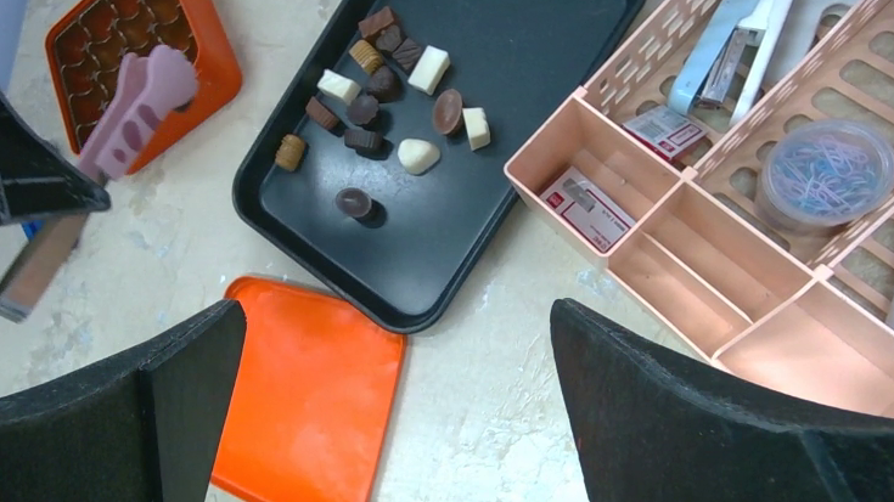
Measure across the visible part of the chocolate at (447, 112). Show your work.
Actual size ≈ 3.6 cm
Edges: (447, 89), (447, 134)
Size in pixels = 134 - 89 = 45 px
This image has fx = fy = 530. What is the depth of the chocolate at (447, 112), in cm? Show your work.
Depth = focal length · actual size / size in pixels = 530 · 3.6 / 45 = 42.4 cm
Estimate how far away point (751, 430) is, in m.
0.064
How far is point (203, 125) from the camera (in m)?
0.553
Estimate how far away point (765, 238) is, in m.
0.273
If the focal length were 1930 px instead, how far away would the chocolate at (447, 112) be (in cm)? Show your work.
Depth = focal length · actual size / size in pixels = 1930 · 3.6 / 45 = 154.4 cm
